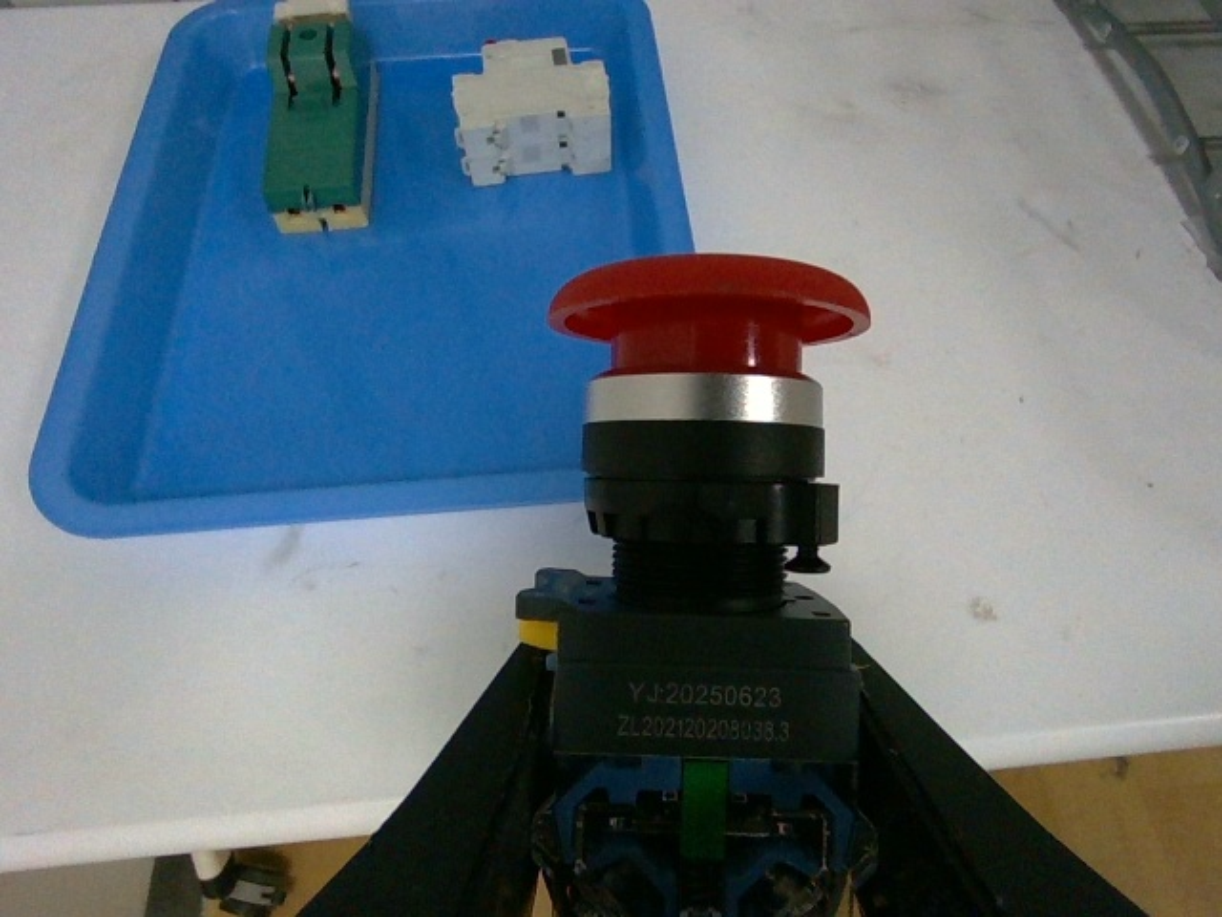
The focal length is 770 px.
The distance between the camera and the red-capped push button comes out to 0.079 meters.
Taking its longest dimension, the red-capped push button measures about 0.034 meters.
The physical width of the red-capped push button comes out to 0.012 meters.
From the look of it, the blue tray is 0.335 meters from the camera.
